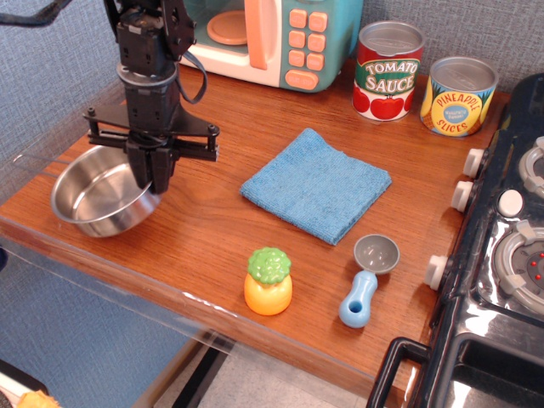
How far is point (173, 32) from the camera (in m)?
0.33
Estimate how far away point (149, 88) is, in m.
0.35
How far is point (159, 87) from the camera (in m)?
0.35
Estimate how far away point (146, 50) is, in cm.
33.9
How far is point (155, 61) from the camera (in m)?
0.34
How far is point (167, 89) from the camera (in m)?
0.37
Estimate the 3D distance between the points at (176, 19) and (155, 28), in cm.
1.6
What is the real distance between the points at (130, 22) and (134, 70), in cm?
3.2
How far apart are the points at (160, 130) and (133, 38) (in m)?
0.07
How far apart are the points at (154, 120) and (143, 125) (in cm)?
1.1
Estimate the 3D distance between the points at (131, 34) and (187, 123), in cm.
8.2
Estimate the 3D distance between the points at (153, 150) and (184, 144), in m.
0.03
